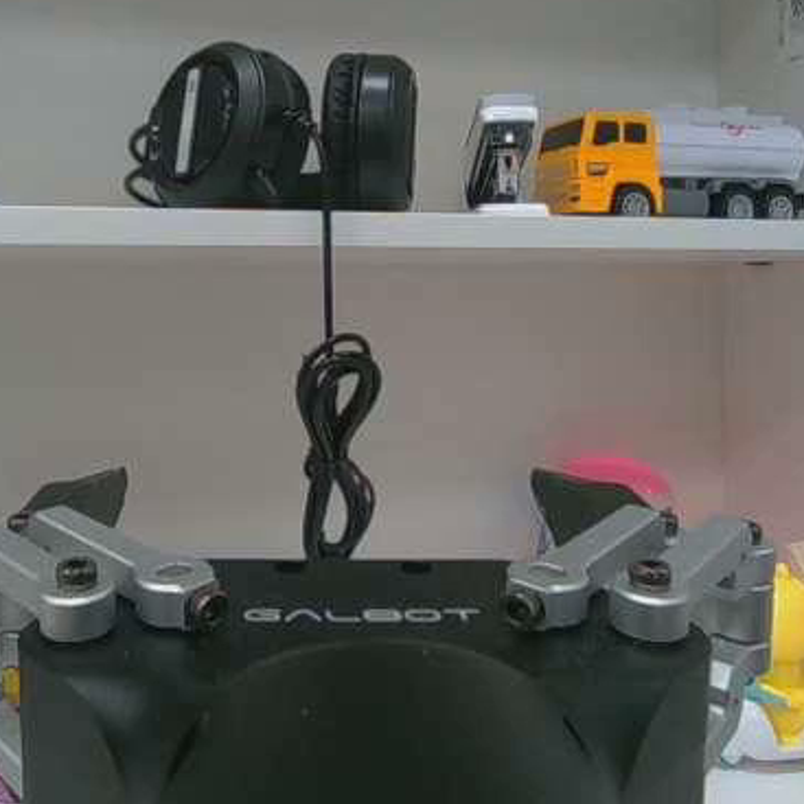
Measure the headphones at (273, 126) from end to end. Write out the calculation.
True size: about 15.2 cm
Opposite edges: (148, 121), (413, 133)
Apparent size = sqrt((413 - 148)^2 + (133 - 121)^2) = 265 px
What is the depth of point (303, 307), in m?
0.68
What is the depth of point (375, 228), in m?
0.44
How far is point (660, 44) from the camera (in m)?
0.77
